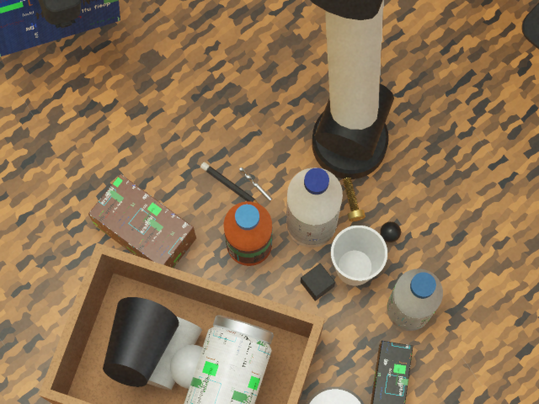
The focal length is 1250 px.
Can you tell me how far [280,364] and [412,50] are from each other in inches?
18.88

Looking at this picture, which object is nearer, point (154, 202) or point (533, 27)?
point (154, 202)

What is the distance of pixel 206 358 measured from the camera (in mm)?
1494

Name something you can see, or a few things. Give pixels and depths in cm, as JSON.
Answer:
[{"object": "bottle", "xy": [414, 299], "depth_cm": 152.6}, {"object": "jar", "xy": [231, 364], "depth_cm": 147.9}]

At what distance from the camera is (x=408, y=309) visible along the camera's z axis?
154.4 centimetres

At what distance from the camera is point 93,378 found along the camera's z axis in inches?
64.51

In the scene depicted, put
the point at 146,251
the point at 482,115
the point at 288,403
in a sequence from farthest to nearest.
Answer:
the point at 482,115 > the point at 146,251 > the point at 288,403

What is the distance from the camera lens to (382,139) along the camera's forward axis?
1.689m

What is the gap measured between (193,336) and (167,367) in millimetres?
52

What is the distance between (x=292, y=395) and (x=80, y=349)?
0.970ft

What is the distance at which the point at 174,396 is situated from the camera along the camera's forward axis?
1.632 metres

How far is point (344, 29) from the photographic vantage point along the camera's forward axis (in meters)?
1.287

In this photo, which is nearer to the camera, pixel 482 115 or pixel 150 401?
pixel 150 401

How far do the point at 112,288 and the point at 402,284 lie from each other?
39.4 centimetres

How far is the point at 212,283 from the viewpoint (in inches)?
61.10

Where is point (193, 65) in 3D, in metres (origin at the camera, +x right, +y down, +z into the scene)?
(-0.107, -0.192, 1.755)

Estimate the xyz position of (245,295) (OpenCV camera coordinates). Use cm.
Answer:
(-3.0, 11.5, 154.8)

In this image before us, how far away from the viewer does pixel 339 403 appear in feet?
5.241
